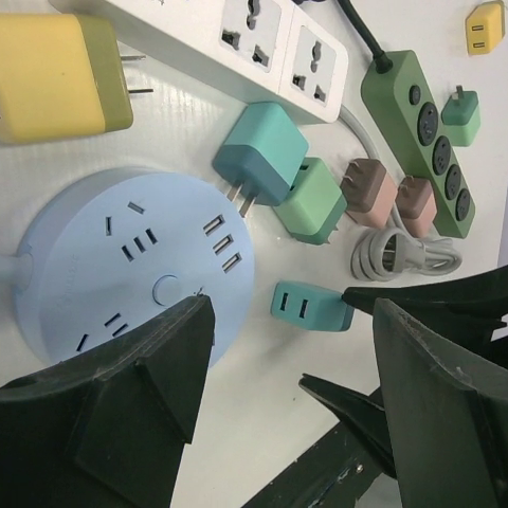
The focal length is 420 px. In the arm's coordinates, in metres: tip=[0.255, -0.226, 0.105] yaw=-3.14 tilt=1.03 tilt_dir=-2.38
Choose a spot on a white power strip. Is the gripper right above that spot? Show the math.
White power strip: pixel (247, 41)
Where the gripper would land: (182, 267)
Gap right in the picture ≈ 0.041 m
Gap up in the picture ≈ 0.103 m
Picture right, in the arm's axes = (cos(yaw), sin(yaw)) = (cos(-3.14), sin(-3.14)) = (-1.000, -0.002)
Picture up, in the arm's axes = (-sin(yaw), cos(yaw)) = (0.002, -1.000)
Move = gap right · picture right + gap up · picture up = 0.041 · (-1.000, -0.002) + 0.103 · (0.002, -1.000) = (-0.041, -0.103) m
Target = tip + move = (0.255, -0.226) + (-0.041, -0.103) = (0.214, -0.329) m
Distance to move = √((-0.041)² + (-0.103)²) = 0.111 m
Lined up (within 0.02 m)? 0.111 ≥ 0.02, so no
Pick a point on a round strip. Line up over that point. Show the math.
Round strip: pixel (119, 265)
Where the gripper would land: (182, 267)
Gap right in the picture ≈ -0.030 m
Gap up in the picture ≈ 0.007 m
Picture right, in the arm's axes = (cos(yaw), sin(yaw)) = (cos(-3.14), sin(-3.14)) = (-1.000, -0.002)
Picture up, in the arm's axes = (-sin(yaw), cos(yaw)) = (0.002, -1.000)
Move = gap right · picture right + gap up · picture up = -0.030 · (-1.000, -0.002) + 0.007 · (0.002, -1.000) = (0.030, -0.007) m
Target = tip + move = (0.255, -0.226) + (0.030, -0.007) = (0.285, -0.233) m
Distance to move = √(0.030² + (-0.007)²) = 0.031 m
Lined up to begin with (within 0.02 m)? 0.031 ≥ 0.02, so no
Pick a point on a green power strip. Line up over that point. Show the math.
Green power strip: pixel (427, 138)
Where the gripper would land: (182, 267)
Gap right in the picture ≈ 0.244 m
Gap up in the picture ≈ 0.063 m
Picture right, in the arm's axes = (cos(yaw), sin(yaw)) = (cos(-3.14), sin(-3.14)) = (-1.000, -0.002)
Picture up, in the arm's axes = (-sin(yaw), cos(yaw)) = (0.002, -1.000)
Move = gap right · picture right + gap up · picture up = 0.244 · (-1.000, -0.002) + 0.063 · (0.002, -1.000) = (-0.244, -0.063) m
Target = tip + move = (0.255, -0.226) + (-0.244, -0.063) = (0.011, -0.289) m
Distance to move = √((-0.244)² + (-0.063)²) = 0.252 m
Lined up to begin with (within 0.02 m)? 0.252 ≥ 0.02, so no
